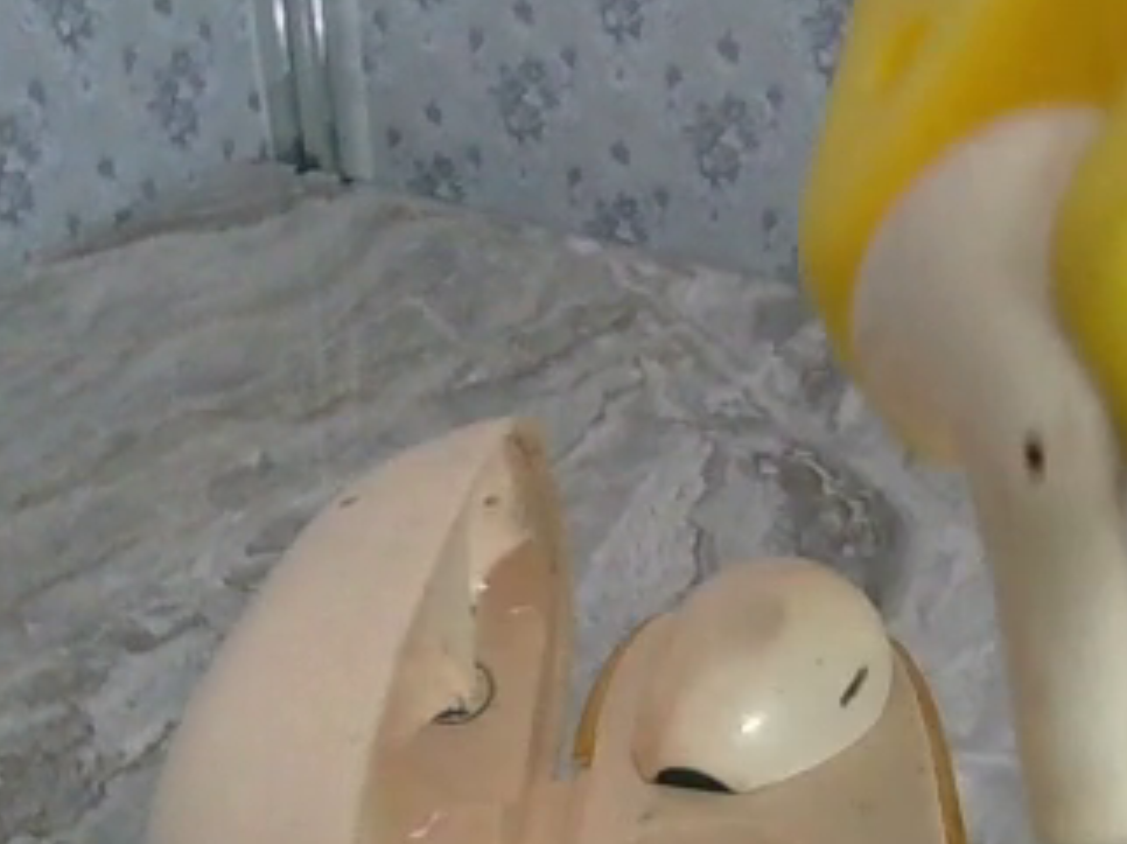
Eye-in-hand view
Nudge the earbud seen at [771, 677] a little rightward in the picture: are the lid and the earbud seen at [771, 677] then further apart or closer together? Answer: Further apart
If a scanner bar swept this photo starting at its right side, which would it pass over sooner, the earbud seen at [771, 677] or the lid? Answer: The earbud
